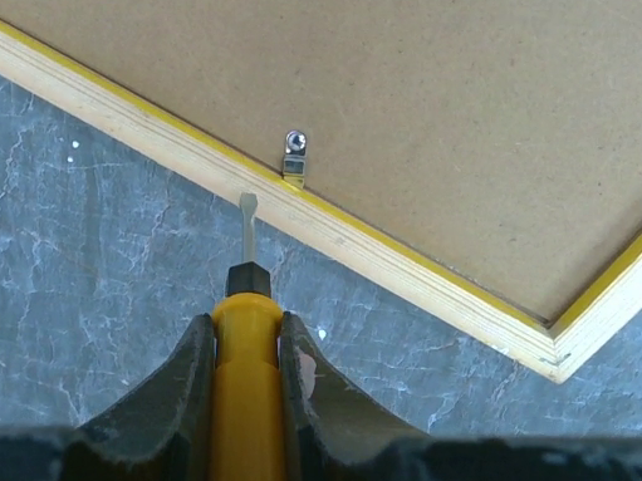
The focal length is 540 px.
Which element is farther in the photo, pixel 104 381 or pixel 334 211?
pixel 104 381

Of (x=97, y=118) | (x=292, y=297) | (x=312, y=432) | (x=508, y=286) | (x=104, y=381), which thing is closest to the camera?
(x=312, y=432)

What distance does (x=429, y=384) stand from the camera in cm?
24.5

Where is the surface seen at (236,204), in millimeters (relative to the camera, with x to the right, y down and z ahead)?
(-32, -14, 203)

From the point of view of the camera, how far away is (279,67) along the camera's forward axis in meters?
0.189

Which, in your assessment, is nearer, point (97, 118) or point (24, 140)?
point (97, 118)

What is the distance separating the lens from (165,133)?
19.1 centimetres

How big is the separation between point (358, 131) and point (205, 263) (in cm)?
8.8

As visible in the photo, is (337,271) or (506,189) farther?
(337,271)

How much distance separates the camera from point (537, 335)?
209 mm

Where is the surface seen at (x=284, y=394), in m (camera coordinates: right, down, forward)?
(-0.007, 0.027, 0.095)

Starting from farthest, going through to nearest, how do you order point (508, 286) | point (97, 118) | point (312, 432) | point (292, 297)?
point (292, 297) → point (508, 286) → point (97, 118) → point (312, 432)

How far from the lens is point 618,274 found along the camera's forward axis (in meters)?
0.200

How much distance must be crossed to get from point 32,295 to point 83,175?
0.074m

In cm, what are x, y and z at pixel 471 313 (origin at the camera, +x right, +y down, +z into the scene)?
(5.5, 2.7, 20.9)

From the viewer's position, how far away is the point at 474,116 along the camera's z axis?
0.621 feet

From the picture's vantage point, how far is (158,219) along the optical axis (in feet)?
0.743

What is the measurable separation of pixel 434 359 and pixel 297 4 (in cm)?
15.3

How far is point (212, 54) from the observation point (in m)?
0.189

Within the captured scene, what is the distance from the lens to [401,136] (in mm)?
194

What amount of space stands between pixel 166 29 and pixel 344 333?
141mm

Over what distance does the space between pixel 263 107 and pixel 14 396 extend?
21.6 centimetres

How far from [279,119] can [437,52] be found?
5.7cm
